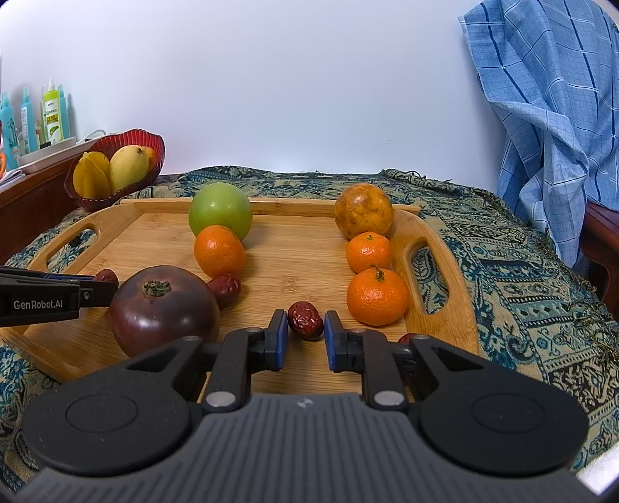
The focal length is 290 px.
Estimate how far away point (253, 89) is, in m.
0.57
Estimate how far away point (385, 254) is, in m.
0.21
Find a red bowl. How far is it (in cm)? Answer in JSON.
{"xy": [153, 141], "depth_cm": 50.3}
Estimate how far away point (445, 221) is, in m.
0.34
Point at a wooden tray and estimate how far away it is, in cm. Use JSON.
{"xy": [294, 271], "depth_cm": 23.3}
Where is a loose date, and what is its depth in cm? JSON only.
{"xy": [225, 288], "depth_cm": 19.1}
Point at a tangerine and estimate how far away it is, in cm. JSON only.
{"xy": [377, 296], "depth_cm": 16.9}
